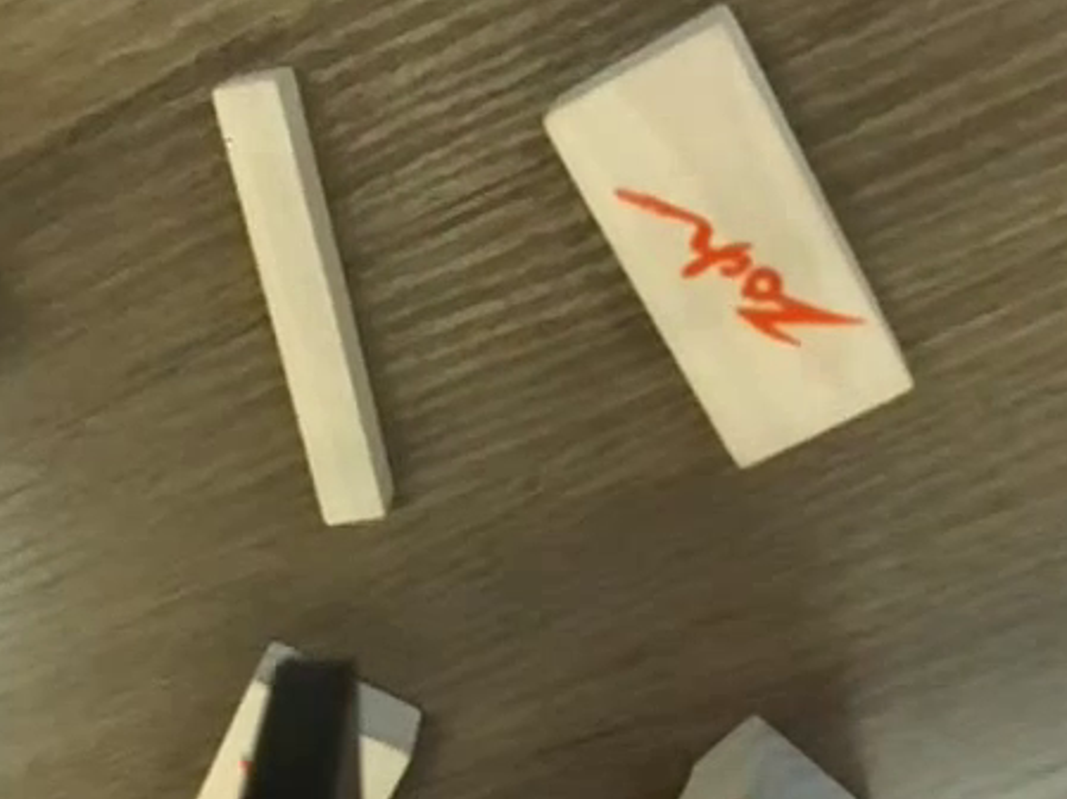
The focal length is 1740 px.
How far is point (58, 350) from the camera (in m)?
0.279
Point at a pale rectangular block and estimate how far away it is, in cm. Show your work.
Location: (673, 136)
Edge pixels: (633, 57), (820, 432)
Size in pixels = √((820 - 633)² + (432 - 57)²) = 419 px
Actual size ≈ 5.9 cm
Depth = focal length · actual size / size in pixels = 1740 · 5.9 / 419 = 24.5 cm
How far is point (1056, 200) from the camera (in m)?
0.250
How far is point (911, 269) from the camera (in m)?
0.257
